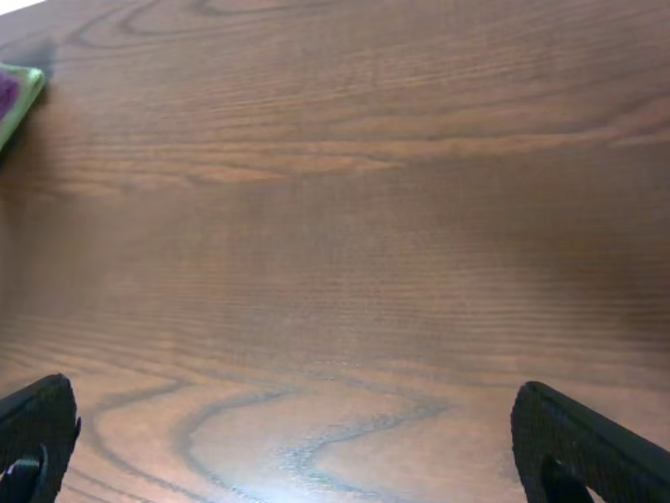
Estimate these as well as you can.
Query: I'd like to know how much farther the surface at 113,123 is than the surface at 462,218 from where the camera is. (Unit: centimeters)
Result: 14.3 cm
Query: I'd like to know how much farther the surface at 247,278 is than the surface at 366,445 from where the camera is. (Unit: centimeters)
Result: 6.8 cm
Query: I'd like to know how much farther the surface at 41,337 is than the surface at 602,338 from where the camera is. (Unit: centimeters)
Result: 11.5 cm
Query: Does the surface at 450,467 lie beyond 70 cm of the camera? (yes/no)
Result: no
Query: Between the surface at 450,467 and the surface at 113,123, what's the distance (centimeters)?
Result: 46.5 cm
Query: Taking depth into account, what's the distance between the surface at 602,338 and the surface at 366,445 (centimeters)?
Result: 15.9 cm
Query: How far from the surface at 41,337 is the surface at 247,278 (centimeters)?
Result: 21.9 cm
